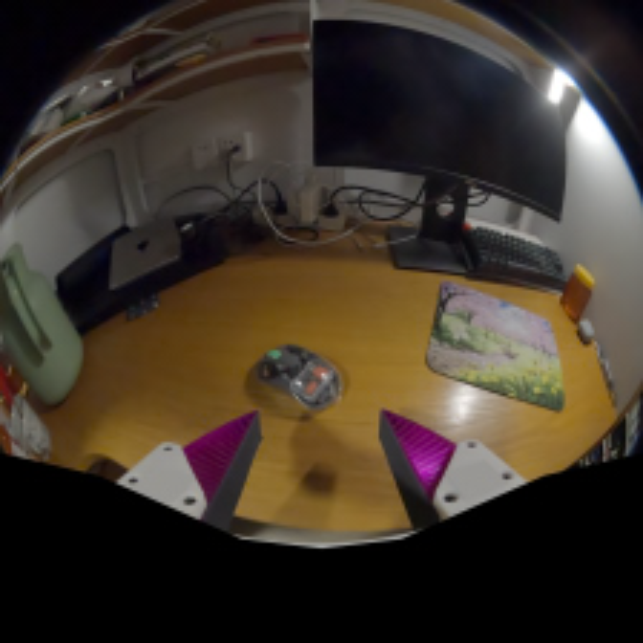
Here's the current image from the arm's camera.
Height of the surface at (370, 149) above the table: 0.215 m.
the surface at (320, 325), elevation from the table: 0.000 m.
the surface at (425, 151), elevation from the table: 0.226 m.
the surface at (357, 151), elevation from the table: 0.209 m.
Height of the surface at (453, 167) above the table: 0.210 m.
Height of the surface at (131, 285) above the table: 0.036 m.
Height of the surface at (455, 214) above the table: 0.089 m.
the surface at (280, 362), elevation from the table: 0.028 m.
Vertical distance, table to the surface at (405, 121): 0.275 m.
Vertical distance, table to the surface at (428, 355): 0.000 m.
